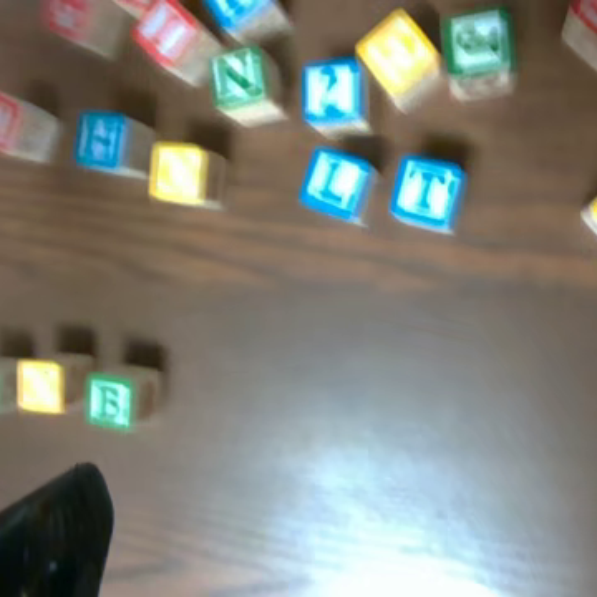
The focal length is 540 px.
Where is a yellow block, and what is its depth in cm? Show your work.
Location: (395, 50)
Endpoints: (374, 73), (423, 34)
Span in the image = √((423 − 374)² + (73 − 34)²) = 63 px
Real span ≈ 3.0 cm
Distance = focal length × real span / span in the image = 540 × 3.0 / 63 = 25.7 cm
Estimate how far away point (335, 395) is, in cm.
30.8
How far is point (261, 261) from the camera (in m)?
0.315
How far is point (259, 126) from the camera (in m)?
0.312
